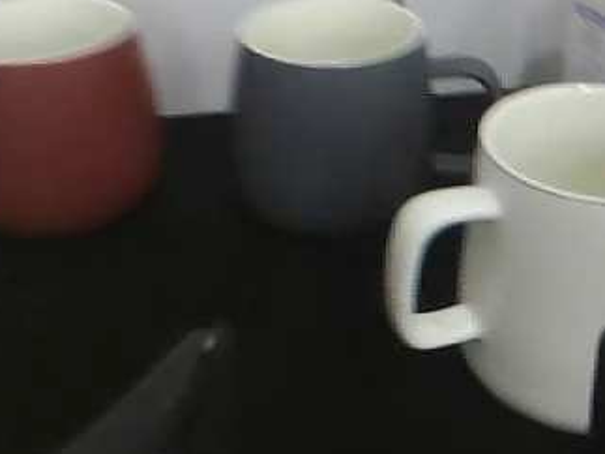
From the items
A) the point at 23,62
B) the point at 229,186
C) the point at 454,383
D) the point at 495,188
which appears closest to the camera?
the point at 495,188

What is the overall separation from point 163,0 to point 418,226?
0.251 metres

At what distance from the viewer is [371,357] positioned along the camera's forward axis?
32.9cm

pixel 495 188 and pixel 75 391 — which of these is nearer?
pixel 495 188

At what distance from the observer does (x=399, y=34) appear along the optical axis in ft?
1.309

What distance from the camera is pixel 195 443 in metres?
0.101

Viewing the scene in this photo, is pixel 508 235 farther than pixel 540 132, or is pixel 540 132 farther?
pixel 540 132

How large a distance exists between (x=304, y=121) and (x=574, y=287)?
0.139 meters

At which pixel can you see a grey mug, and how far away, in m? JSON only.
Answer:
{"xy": [338, 109], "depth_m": 0.360}

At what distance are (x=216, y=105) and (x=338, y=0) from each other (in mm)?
113

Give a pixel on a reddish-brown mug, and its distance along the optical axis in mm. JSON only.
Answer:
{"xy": [38, 109], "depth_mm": 375}

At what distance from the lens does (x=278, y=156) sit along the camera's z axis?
0.378 m

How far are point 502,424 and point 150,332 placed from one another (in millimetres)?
131

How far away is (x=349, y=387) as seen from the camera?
1.037 ft

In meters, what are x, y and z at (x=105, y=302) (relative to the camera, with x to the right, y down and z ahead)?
(-0.074, 0.028, 0.364)

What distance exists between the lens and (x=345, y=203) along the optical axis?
0.378 m

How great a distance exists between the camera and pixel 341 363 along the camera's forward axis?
1.073 ft

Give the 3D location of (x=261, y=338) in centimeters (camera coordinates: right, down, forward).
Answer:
(-1.4, 4.0, 34.0)

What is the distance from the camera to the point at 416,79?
37.4 cm
